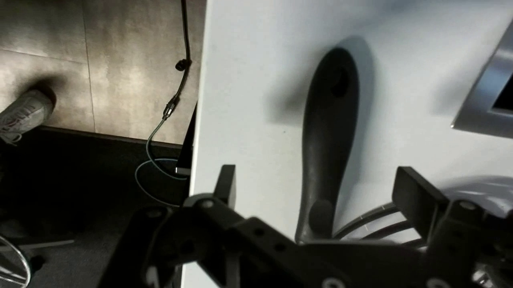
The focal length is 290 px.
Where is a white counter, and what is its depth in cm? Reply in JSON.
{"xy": [252, 100], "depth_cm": 16.7}
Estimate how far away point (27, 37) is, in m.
0.934
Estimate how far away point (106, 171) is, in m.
1.209
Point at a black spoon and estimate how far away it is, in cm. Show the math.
Position in the image: (330, 127)
Endpoints: (302, 139), (352, 146)
Size in the image = √((352 − 302)² + (146 − 139)²) = 50 px
Real size ≈ 2.8 cm
Distance = focal length × real size / size in the image = 290 × 2.8 / 50 = 16.2 cm
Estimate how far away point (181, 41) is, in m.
0.964
